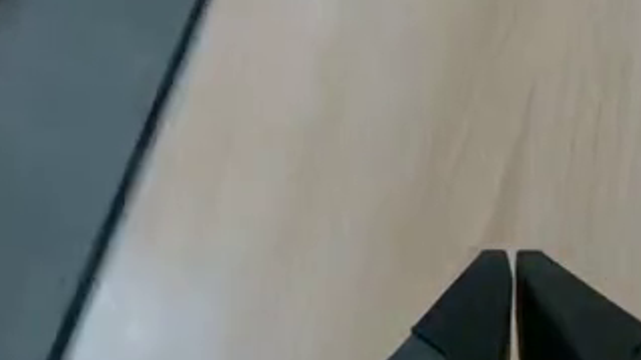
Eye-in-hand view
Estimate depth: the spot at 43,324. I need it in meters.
Roughly 1.585 m from the viewpoint.

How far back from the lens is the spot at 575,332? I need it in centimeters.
Its depth is about 7.1 cm.

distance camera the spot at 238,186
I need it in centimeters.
43.8 cm, roughly.

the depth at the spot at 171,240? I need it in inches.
The spot at 171,240 sits about 17.5 in away.

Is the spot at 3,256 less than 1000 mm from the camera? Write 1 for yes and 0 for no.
0

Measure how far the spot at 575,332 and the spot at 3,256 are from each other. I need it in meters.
Somewhere around 1.846 m.

